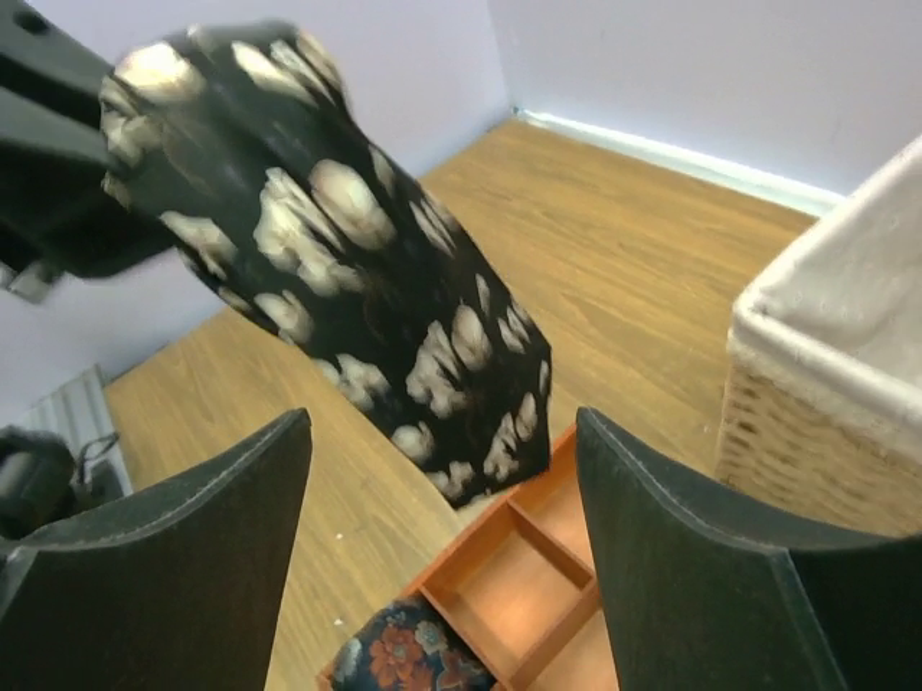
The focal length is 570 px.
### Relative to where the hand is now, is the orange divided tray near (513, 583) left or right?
Going by the photo, right.

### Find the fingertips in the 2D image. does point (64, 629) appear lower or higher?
In the 2D image, point (64, 629) appears lower than the fingertips.

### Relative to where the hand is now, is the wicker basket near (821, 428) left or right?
Going by the photo, right.

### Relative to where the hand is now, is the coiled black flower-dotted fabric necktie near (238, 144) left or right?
Going by the photo, left.

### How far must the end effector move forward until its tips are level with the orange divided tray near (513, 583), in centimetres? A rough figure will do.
That'd be 5 centimetres.

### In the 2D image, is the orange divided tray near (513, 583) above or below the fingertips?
In the 2D image, the orange divided tray near (513, 583) is below the fingertips.

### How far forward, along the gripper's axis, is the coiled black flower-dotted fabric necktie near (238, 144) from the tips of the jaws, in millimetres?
The coiled black flower-dotted fabric necktie near (238, 144) is 40 millimetres ahead.

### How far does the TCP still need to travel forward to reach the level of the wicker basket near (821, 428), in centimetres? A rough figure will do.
Looks like 8 centimetres.

